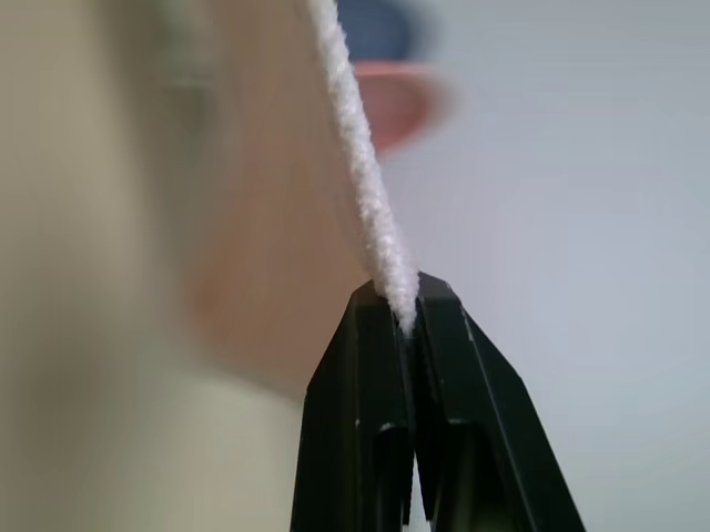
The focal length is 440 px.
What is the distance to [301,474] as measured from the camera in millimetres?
58

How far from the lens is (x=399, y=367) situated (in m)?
0.066

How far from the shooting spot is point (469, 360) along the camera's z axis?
0.217 feet

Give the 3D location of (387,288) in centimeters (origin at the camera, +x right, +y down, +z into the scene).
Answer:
(0.7, 0.4, 7.7)

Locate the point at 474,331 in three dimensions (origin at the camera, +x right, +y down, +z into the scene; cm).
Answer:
(2.0, 1.1, 7.1)

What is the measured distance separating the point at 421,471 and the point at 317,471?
20 millimetres

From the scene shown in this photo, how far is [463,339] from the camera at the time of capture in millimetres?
69

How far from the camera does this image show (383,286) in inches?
3.04

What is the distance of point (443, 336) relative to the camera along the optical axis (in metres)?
0.069

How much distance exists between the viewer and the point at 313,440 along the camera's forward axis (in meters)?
0.060

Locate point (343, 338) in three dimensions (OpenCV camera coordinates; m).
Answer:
(-0.001, 0.012, 0.071)

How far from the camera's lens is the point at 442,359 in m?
0.066

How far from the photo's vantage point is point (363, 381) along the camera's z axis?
2.49 inches
